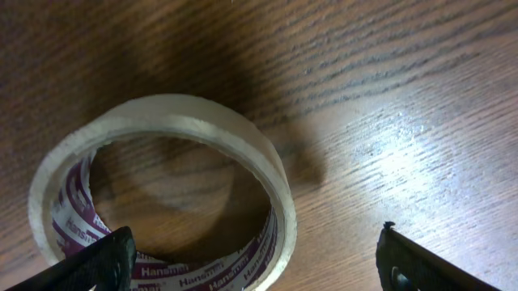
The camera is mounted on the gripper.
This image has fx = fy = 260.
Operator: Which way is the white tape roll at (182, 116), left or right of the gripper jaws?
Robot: Left
